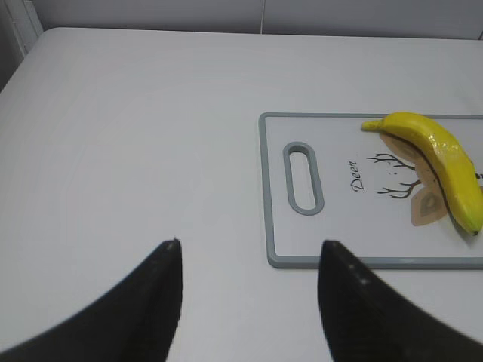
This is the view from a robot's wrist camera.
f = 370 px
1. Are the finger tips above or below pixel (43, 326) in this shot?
In the shot, the finger tips are above pixel (43, 326).
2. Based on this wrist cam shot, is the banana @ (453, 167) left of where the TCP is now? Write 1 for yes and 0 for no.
0
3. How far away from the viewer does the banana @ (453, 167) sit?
The distance between the camera and the banana @ (453, 167) comes out to 42.0 cm.
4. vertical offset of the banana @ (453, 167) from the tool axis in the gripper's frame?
The TCP, moving up or down in the end effector's frame to center on the banana @ (453, 167), needs to go 7.2 cm down.
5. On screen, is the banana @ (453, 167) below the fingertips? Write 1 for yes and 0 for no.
0.
